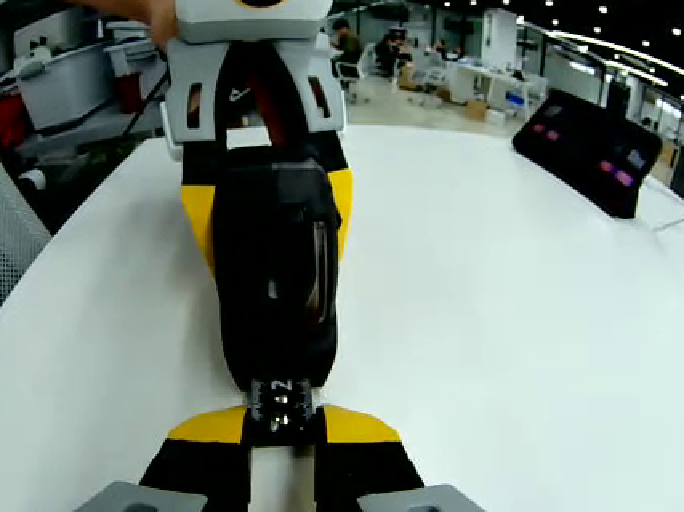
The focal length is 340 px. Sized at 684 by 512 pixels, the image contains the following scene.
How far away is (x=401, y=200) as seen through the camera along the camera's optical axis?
302 mm

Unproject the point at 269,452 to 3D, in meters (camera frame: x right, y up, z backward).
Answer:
(-0.025, -0.076, -0.114)

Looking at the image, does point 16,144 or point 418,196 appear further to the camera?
point 16,144

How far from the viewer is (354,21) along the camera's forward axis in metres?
4.876

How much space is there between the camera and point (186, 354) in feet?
0.498

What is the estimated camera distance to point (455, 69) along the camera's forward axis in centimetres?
366.1

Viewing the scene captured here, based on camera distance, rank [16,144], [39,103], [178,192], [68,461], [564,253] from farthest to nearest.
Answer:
[16,144]
[39,103]
[178,192]
[564,253]
[68,461]

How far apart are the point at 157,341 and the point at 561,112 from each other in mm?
578

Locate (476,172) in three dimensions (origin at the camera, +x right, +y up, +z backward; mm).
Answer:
(164, 97, -376)

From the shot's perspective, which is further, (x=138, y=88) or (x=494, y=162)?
(x=138, y=88)

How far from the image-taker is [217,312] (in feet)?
0.590

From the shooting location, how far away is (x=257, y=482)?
0.343 ft

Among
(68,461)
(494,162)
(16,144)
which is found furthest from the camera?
(16,144)

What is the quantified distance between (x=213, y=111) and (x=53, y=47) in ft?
4.319

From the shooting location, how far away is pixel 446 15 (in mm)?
4668

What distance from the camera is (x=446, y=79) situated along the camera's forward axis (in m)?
3.880

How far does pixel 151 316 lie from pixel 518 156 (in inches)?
20.55

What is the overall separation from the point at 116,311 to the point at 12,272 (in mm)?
140

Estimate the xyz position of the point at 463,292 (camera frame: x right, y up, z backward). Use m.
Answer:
(0.077, -0.023, -0.204)

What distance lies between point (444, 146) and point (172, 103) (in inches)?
15.73

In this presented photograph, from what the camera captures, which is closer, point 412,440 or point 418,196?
point 412,440

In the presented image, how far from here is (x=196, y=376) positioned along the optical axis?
14.2 cm

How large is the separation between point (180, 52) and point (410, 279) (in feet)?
0.618
